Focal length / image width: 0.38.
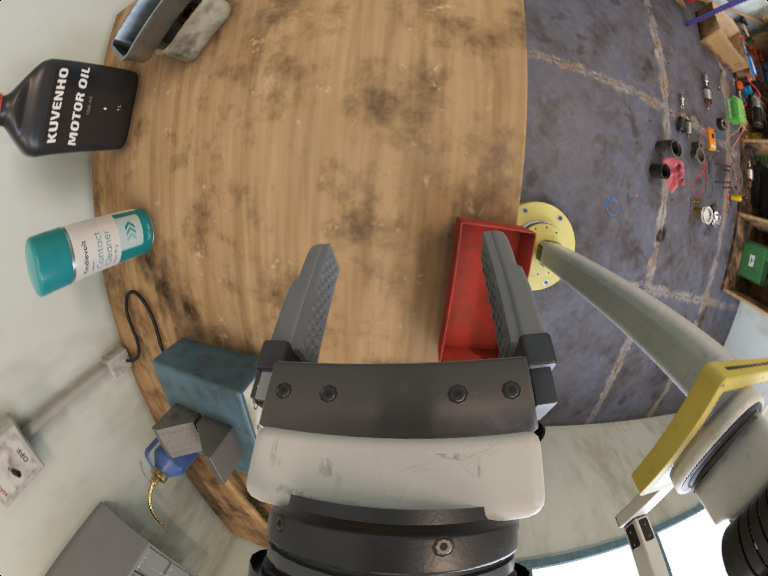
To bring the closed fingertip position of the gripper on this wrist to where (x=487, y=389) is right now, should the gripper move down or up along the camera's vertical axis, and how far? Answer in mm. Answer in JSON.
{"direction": "down", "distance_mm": 41}

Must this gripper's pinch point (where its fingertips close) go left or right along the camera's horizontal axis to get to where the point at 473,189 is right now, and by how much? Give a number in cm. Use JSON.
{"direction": "right", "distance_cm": 6.6}

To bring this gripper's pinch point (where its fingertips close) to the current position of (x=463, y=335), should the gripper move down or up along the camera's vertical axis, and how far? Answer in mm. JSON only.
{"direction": "down", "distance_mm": 64}

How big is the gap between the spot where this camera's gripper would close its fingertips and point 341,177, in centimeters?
14.6

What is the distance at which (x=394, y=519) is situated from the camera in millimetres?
39

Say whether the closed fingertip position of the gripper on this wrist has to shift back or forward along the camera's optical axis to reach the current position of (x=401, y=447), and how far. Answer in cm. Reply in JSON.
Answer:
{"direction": "back", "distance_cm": 7.3}

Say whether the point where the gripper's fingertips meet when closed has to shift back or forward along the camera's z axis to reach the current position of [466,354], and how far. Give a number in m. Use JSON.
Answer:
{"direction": "forward", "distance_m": 0.138}

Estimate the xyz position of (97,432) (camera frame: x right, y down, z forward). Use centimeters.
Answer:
(-54.2, 27.3, 30.1)

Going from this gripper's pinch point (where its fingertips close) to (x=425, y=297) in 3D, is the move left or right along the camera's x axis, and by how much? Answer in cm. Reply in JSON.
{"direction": "right", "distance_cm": 2.9}

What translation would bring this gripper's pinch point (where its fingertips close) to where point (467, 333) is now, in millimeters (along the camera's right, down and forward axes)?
(72, 62, 144)

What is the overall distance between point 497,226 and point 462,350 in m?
0.130

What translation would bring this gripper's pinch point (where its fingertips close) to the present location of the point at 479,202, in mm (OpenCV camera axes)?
(72, -56, 103)

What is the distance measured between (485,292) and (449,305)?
0.165ft

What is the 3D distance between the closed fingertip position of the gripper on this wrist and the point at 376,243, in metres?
0.132

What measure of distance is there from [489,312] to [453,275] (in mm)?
70

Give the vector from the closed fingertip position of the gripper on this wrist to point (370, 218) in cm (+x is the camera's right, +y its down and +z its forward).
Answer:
(-2.2, -4.4, 12.2)

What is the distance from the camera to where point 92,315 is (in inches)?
12.69

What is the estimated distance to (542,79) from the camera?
0.818 meters

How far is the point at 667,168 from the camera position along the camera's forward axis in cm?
75.3

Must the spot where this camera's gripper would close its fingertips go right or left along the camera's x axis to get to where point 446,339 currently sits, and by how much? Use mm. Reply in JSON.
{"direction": "right", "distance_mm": 52}
